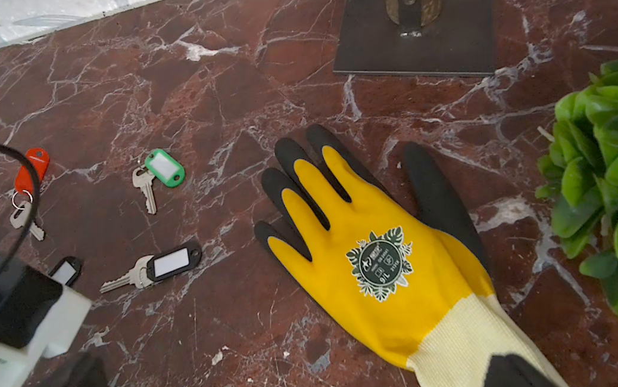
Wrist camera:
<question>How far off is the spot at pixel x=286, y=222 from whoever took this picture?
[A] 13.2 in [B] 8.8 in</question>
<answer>[A] 13.2 in</answer>
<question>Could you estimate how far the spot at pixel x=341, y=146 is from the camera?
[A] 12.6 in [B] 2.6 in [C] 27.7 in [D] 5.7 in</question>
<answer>[A] 12.6 in</answer>
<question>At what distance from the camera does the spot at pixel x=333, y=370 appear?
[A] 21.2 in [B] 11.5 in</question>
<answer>[B] 11.5 in</answer>
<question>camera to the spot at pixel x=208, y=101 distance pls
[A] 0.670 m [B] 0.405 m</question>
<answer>[B] 0.405 m</answer>
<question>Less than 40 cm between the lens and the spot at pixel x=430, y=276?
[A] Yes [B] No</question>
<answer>[A] Yes</answer>
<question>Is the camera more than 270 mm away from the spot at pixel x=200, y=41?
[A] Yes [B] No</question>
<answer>[A] Yes</answer>
